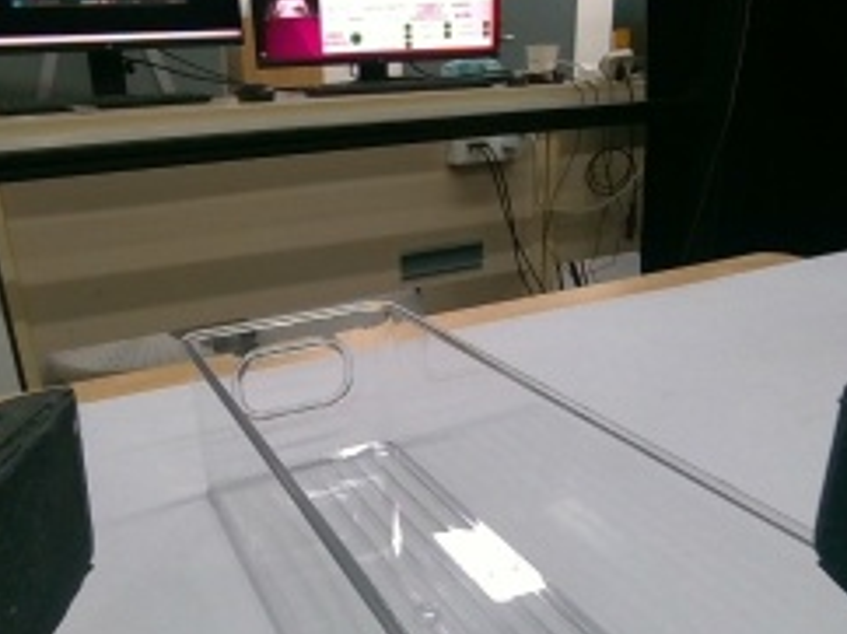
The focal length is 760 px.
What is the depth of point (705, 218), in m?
1.50
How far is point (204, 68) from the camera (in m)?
2.02
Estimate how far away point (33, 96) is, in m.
1.94
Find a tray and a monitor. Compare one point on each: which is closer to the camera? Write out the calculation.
Tray: pixel (561, 621), depth ≈ 25.4 cm
Monitor: pixel (365, 8), depth ≈ 179.4 cm
Compare the depths: 25.4 < 179.4
Closer to the camera: tray
